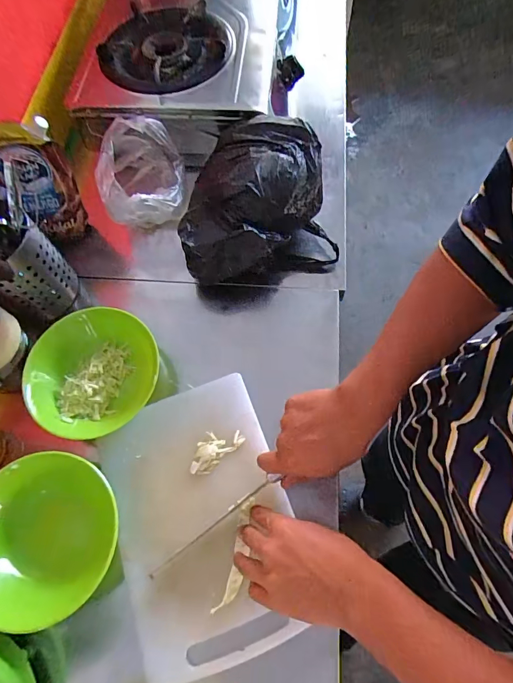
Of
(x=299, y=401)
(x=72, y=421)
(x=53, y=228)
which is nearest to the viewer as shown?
(x=299, y=401)

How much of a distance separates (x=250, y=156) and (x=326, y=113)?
262mm

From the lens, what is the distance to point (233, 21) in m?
0.671

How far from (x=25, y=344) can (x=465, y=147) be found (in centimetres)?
180.7

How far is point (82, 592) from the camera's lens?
42.3 centimetres

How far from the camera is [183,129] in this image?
2.074ft

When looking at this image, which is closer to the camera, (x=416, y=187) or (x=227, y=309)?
(x=227, y=309)

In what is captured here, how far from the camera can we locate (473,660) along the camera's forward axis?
0.867ft

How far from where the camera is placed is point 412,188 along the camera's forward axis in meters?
1.580

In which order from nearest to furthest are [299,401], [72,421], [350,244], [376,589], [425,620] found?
1. [425,620]
2. [376,589]
3. [299,401]
4. [72,421]
5. [350,244]

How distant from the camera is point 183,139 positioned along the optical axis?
64.8 centimetres

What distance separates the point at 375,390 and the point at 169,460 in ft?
0.897

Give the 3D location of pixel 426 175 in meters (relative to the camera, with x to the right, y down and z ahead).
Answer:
(0.686, -0.669, 1.594)

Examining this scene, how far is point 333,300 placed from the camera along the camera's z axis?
601mm

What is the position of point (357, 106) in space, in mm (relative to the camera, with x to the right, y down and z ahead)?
(452, -1056, 1774)

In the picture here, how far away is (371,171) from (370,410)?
4.845 feet

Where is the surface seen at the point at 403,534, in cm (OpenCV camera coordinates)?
(39.9, 52.5, 107.6)

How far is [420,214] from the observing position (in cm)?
156.3

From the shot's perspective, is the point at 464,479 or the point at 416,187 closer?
the point at 464,479

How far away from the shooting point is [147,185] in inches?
25.57

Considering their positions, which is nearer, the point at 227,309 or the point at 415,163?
the point at 227,309

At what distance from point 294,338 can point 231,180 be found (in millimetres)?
249

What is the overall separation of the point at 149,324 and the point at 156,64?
1.322 feet
